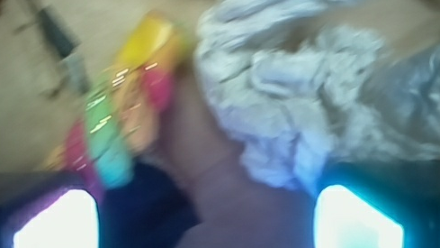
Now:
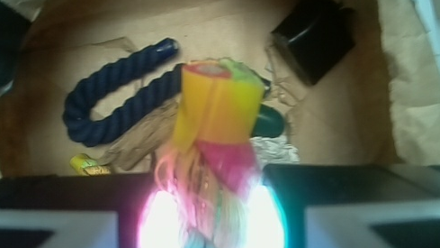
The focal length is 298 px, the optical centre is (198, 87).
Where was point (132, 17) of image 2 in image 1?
out of view
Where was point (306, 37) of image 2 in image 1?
out of view
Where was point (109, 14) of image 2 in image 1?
out of view
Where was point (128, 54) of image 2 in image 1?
out of view
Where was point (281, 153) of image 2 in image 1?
out of view
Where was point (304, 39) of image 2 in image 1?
out of view
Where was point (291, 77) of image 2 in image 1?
out of view
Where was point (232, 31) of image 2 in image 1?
out of view
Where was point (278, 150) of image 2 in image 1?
out of view
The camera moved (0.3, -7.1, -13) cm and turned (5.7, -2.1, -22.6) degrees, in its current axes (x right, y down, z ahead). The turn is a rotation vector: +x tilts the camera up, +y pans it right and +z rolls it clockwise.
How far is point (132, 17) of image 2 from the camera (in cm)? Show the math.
Same point in image 1: out of view, so can't triangulate
Estimated depth ≈ 21.0 cm
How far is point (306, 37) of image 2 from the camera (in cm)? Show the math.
Same point in image 1: out of view, so can't triangulate
Estimated depth ≈ 18.9 cm
